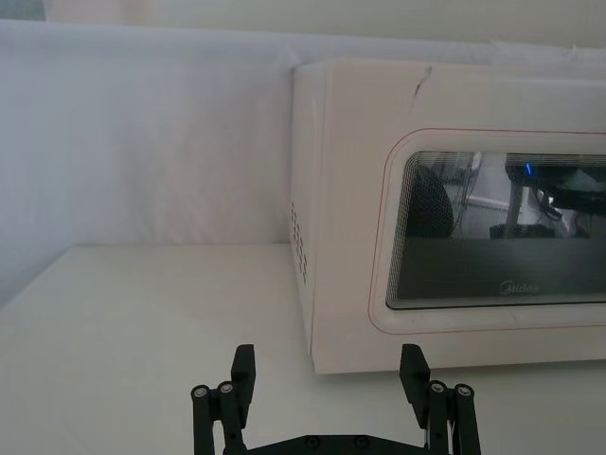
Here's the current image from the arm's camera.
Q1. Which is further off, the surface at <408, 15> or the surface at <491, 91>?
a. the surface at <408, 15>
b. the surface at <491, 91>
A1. a

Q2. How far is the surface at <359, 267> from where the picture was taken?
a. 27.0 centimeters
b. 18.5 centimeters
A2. a

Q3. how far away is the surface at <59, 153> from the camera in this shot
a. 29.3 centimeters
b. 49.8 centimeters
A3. b

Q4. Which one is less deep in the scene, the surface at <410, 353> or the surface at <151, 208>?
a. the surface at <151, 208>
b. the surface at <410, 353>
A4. b

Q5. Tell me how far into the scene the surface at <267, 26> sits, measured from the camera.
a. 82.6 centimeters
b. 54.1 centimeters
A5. b

